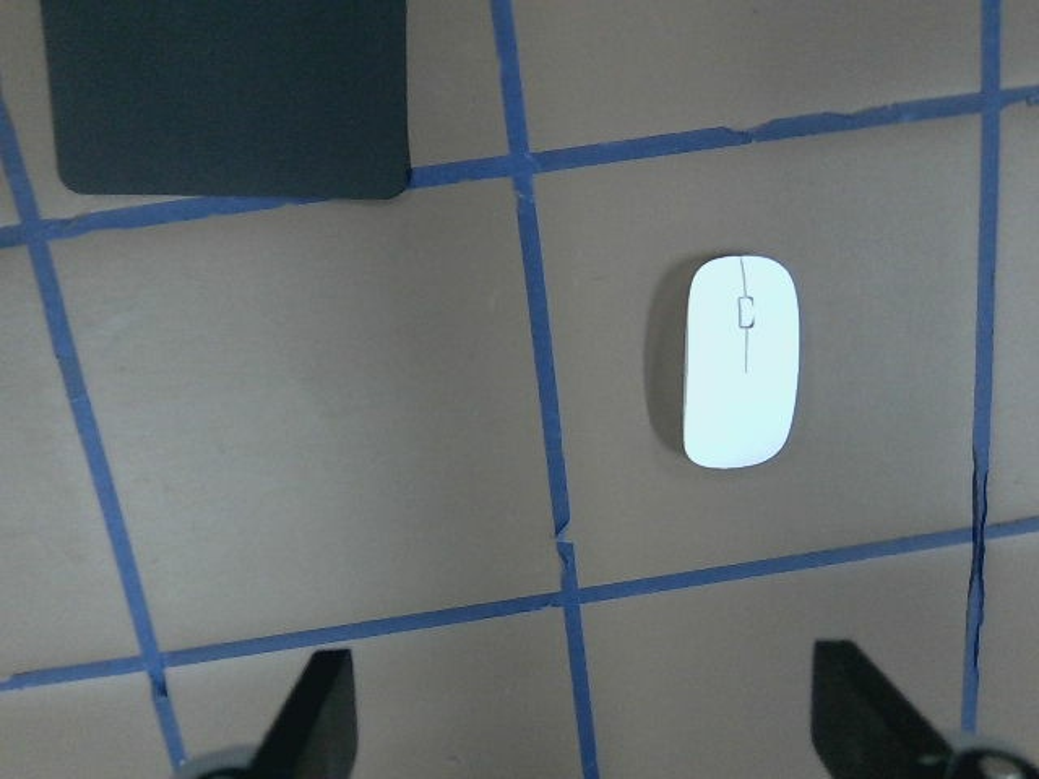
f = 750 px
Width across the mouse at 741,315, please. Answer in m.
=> Close to 0.059 m.
